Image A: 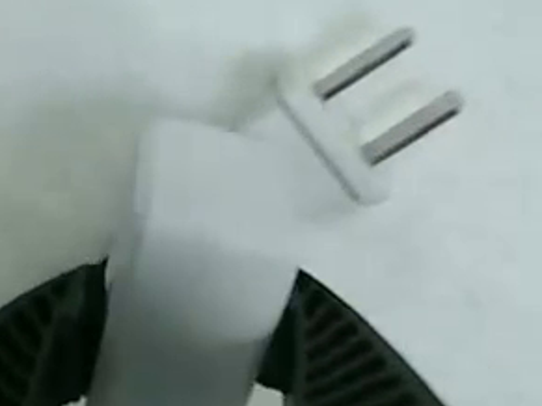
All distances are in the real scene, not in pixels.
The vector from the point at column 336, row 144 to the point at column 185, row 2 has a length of 3 cm.
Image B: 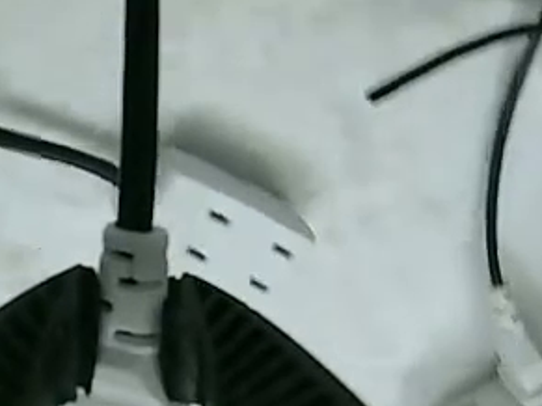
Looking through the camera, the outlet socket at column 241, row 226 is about 25 cm away.
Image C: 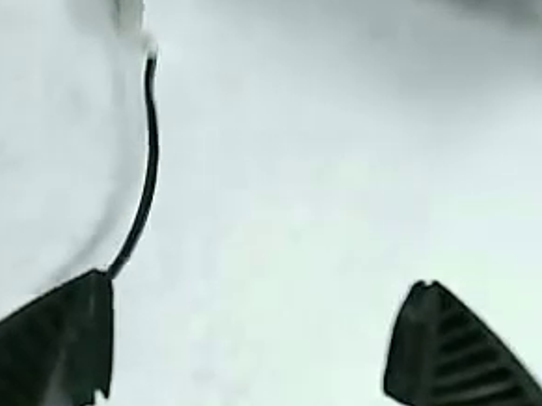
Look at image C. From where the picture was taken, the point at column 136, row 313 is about 34 cm away.
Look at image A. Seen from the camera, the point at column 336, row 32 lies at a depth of 13 cm.
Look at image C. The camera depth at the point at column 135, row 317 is 34 cm.
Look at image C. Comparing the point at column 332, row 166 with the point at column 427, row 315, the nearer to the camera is the point at column 427, row 315.
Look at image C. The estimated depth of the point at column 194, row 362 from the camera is 36 cm.
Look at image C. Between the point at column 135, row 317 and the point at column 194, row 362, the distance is 3 cm.
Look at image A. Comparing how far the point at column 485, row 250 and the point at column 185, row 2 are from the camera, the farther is the point at column 485, row 250.
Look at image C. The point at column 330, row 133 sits 39 cm from the camera.
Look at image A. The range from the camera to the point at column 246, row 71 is 13 cm.
